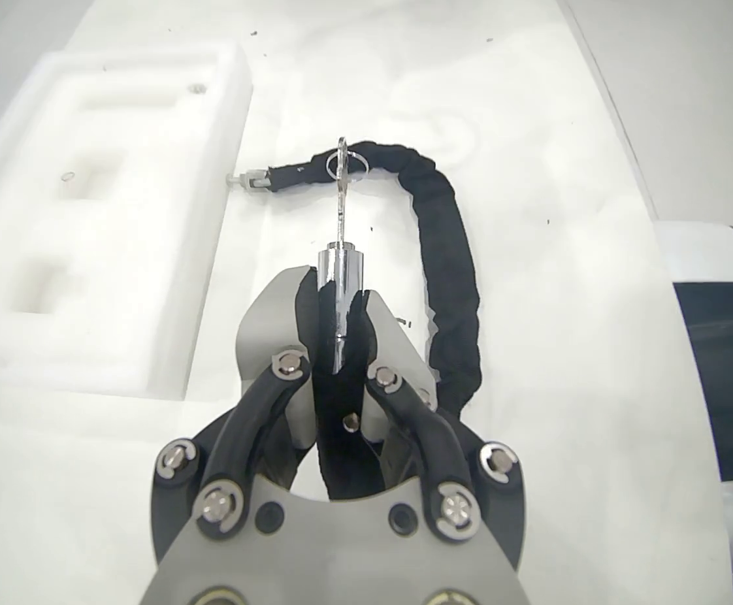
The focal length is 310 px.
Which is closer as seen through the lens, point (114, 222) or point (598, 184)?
point (114, 222)

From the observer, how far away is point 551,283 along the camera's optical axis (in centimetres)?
23.8

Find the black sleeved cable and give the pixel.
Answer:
(452, 263)

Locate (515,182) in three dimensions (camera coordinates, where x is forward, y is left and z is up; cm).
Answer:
(26.7, -12.5, 10.0)

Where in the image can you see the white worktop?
(396, 46)

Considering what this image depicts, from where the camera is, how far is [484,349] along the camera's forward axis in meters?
0.220

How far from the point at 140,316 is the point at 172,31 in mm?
366

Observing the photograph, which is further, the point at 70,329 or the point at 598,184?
the point at 598,184

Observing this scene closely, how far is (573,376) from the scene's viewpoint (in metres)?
0.216

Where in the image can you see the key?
(343, 181)

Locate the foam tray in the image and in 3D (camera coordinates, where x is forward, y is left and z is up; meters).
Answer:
(134, 70), at (0.255, 0.214, 0.216)

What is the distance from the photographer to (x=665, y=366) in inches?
8.71

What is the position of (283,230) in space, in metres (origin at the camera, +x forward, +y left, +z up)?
(0.242, 0.066, 0.057)

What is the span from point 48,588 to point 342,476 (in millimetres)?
213

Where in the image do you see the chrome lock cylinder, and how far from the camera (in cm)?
(342, 270), 12.6 cm

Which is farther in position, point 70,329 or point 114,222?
point 114,222

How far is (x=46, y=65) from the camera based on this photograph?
24.8 centimetres

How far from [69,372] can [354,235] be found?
0.678ft

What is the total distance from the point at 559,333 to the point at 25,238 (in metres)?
0.395

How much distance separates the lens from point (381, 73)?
30.6 centimetres

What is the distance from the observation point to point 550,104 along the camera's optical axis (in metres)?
0.300

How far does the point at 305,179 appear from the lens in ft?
0.803
